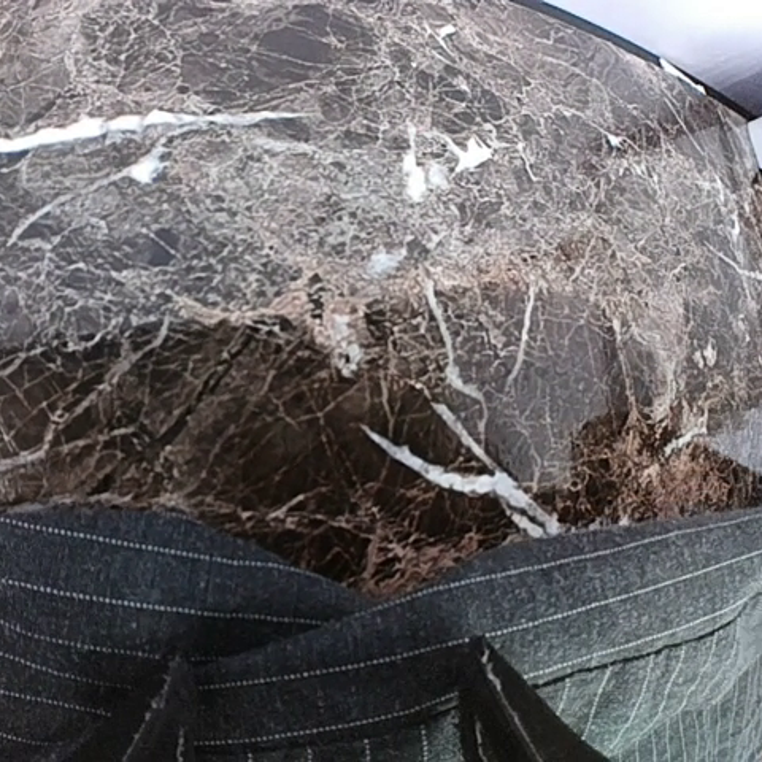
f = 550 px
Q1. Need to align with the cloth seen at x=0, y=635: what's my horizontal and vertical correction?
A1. 6.9 cm to the left, then 0.1 cm up.

